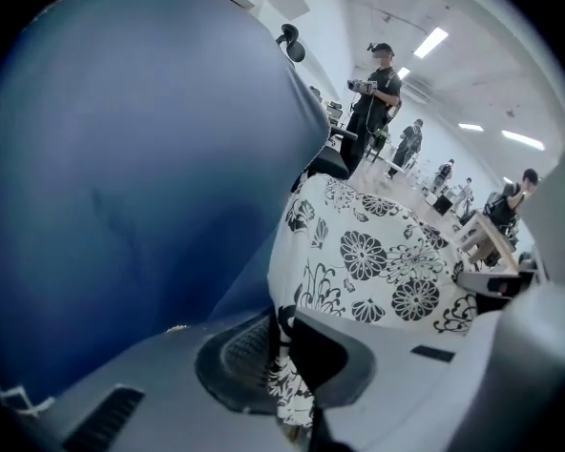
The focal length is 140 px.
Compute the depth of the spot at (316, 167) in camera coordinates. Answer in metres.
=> Roughly 0.808 m.
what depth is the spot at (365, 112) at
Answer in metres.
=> Roughly 1.292 m.
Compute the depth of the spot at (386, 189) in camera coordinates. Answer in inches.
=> Roughly 97.2 in.
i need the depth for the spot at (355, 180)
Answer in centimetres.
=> Roughly 218.2 cm.
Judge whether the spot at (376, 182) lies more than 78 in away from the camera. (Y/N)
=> Y.
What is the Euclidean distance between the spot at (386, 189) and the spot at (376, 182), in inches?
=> Roughly 9.0 in.
